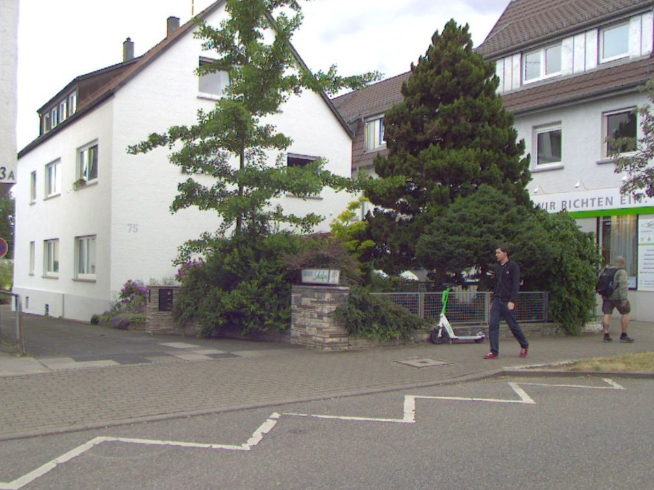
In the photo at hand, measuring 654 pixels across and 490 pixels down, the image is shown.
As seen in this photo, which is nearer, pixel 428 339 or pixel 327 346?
pixel 327 346

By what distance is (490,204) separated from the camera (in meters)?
15.0

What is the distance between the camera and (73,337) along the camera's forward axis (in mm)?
12221

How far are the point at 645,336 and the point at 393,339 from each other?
602 cm

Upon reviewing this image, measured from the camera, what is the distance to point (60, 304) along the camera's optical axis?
22599 millimetres

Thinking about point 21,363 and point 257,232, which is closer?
point 21,363

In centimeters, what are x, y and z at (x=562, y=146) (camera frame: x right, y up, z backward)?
(751, 305, -2207)

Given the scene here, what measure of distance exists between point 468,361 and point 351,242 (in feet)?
28.1

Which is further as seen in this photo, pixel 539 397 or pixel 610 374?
pixel 610 374

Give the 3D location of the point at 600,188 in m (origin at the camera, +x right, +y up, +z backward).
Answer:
(8.28, 1.64, -20.99)

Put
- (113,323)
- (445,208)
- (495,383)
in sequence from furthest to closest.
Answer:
(113,323)
(445,208)
(495,383)

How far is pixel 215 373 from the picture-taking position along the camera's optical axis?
859cm

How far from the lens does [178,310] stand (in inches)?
539

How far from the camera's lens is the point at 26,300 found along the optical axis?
26.7 m

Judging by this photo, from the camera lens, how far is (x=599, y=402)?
7.94m

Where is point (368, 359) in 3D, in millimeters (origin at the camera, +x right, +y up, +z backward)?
(618, -1736, -10128)

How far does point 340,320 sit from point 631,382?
4520 mm

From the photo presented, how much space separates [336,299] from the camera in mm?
11501

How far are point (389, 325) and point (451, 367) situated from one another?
2.52 m

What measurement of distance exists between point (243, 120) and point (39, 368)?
18.2 ft

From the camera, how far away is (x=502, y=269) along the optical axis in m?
11.4

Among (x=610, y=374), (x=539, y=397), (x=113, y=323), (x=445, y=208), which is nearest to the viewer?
(x=539, y=397)

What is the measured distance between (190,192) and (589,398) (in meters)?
8.19
